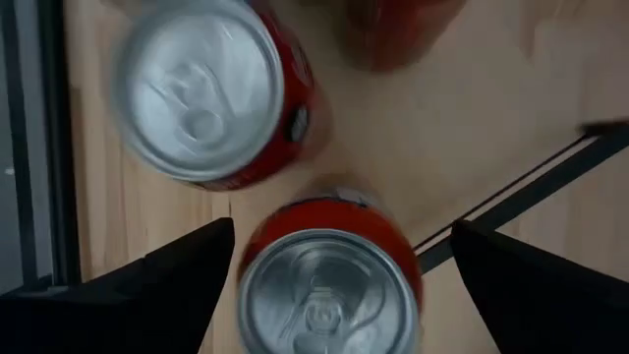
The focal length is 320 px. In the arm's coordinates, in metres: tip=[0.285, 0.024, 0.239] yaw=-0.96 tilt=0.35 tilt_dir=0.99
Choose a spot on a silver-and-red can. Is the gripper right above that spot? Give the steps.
Silver-and-red can: at (217, 94)
Where the gripper would land: (356, 191)
Gap right in the picture ≈ -0.034 m
Gap up in the picture ≈ 0.044 m
Picture right, in the arm's axes = (cos(yaw), sin(yaw)) = (cos(-0.96), sin(-0.96)) = (0.574, -0.819)
Picture up, in the arm's axes = (-sin(yaw), cos(yaw)) = (0.819, 0.574)
Move = gap right × picture right + gap up × picture up = -0.034 × (0.574, -0.819) + 0.044 × (0.819, 0.574) = (0.017, 0.053) m
Target = tip + move = (0.285, 0.024) + (0.017, 0.053) = (0.302, 0.077) m
Length of the move = √(0.017² + 0.053²) = 0.056 m
Lined up (within 0.02 m)? 0.056 ≥ 0.02, so no
